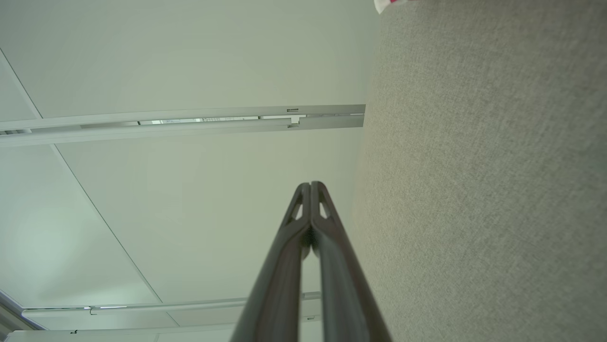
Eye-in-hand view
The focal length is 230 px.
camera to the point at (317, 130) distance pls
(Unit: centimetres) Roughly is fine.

75cm

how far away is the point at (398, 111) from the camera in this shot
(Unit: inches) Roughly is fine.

10in

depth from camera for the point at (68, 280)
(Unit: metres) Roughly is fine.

1.04m

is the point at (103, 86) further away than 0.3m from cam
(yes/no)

yes

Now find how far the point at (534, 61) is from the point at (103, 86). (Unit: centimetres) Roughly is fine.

87cm

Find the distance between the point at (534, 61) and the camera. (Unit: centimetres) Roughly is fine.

11cm

